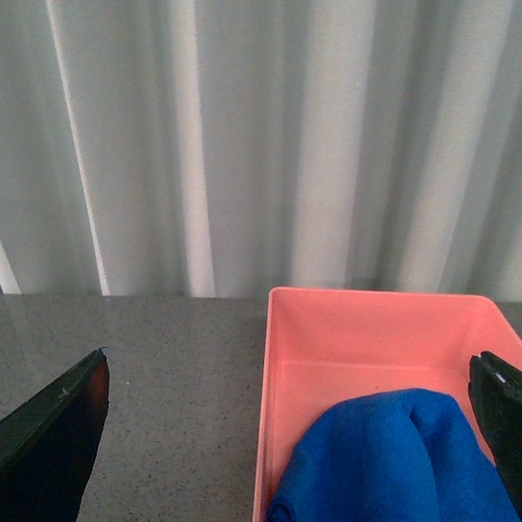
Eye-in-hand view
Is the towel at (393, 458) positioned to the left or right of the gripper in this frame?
Right.
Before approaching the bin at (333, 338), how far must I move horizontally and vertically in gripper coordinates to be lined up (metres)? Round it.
Right 0.09 m, down 0.26 m.
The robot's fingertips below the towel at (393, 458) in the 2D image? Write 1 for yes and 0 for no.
0.
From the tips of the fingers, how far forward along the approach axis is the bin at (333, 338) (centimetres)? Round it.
Roughly 32 cm.
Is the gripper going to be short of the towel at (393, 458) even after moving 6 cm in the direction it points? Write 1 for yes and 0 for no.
1
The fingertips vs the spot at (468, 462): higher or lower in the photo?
Higher.
